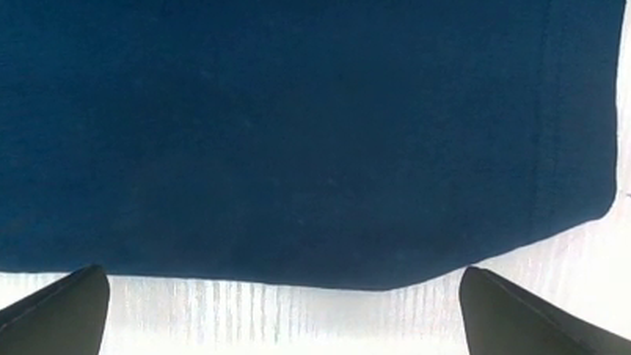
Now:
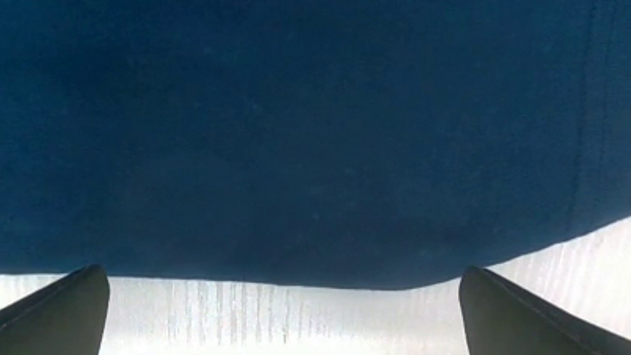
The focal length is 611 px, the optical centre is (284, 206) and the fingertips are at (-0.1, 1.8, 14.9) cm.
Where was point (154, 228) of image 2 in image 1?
[157, 231]
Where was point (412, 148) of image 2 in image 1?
[386, 160]
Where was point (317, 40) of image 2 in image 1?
[301, 64]
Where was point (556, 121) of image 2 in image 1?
[514, 136]
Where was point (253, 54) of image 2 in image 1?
[245, 77]
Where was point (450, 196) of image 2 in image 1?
[421, 203]
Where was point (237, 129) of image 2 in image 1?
[231, 143]
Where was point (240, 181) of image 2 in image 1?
[234, 189]
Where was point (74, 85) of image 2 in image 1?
[90, 104]
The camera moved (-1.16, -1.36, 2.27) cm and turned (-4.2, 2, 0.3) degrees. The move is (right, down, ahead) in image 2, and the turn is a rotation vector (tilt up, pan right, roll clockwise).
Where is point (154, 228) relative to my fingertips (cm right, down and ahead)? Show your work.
In image 1: (157, 231)
Lens distortion: small
With the camera's turn undone = (157, 231) rotated by (4.2, -2, -0.3) degrees = (135, 187)
Parallax in y = 187 - 228 = -41 px
Pixels from centre = 187 - 206 = -19 px
Depth = (focal length * move down - pixels from centre * move ahead) / parallax = (611 * (-1.36) - (-19) * 2.27) / (-41) = (-830.96 - (-43.13)) / (-41) = -787.83 / (-41) = 19.2 cm
Right of the camera = (x - centre x) * depth / focal length = (154 - 284) * 19.2 / 611 = -4.1 cm
Down from the camera = (y - centre y) * depth / focal length = (228 - 206) * 19.2 / 611 = 0.7 cm
Offset = (right, down, depth) - fingertips = (-4.1, 0.7, 19.2) - (-0.1, 1.8, 14.9) = (-4.0, -1.1, 4.3) cm
Would closing now pinch that exact spot? no
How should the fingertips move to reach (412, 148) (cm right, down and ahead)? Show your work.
In image 1: (386, 160)
Lens distortion: small
With the camera's turn undone = (386, 160) rotated by (4.2, -2, -0.3) degrees = (365, 115)
Parallax in x = 365 - 412 = -47 px
Pixels from centre = 365 - 284 = 81 px
Depth = (focal length * move right - pixels from centre * move ahead) / parallax = (611 * (-1.16) - 81 * 2.27) / (-47) = (-708.76 - 183.87) / (-47) = -892.63 / (-47) = 19.0 cm
Right of the camera = (x - centre x) * depth / focal length = (412 - 284) * 19.0 / 611 = 4.0 cm
Down from the camera = (y - centre y) * depth / focal length = (148 - 206) * 19.0 / 611 = -1.8 cm
Offset = (right, down, depth) - fingertips = (4.0, -1.8, 19.0) - (-0.1, 1.8, 14.9) = (4.1, -3.6, 4.1) cm
Would closing now pinch that exact spot? no
